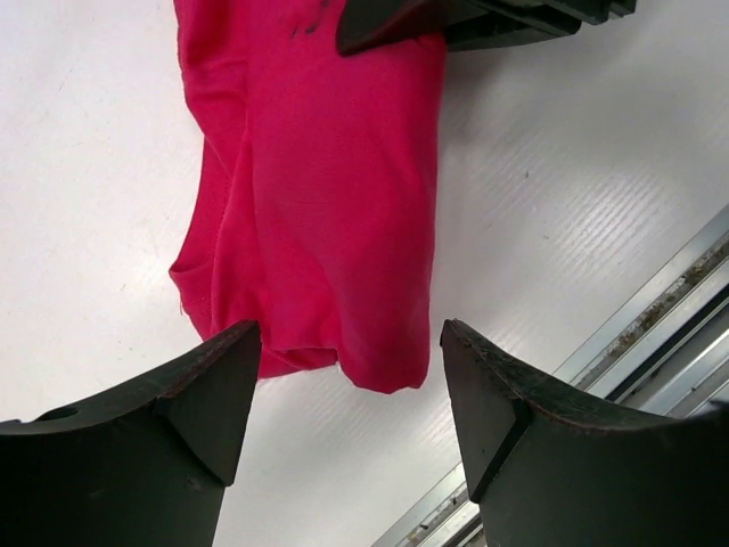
How far is the surface at (121, 196) beyond the surface at (529, 466) as seen from the camera in inches? No need to be exact. Return JSON.
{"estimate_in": 7}
Does the surface at (78, 178) appear closer to the camera than the surface at (252, 157) in this picture? Return JSON.
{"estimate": false}
How far does the surface at (660, 148) lie from the point of view of this shot in inches? No need to be exact. Return JSON.
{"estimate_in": 8}
If I'm looking through this camera, how far away is the surface at (283, 47) in inches? No need to be exact. Return JSON.
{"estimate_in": 8}
What's the range from the camera to the surface at (34, 62) in inches? No need to be exact. Return JSON.
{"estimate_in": 10}
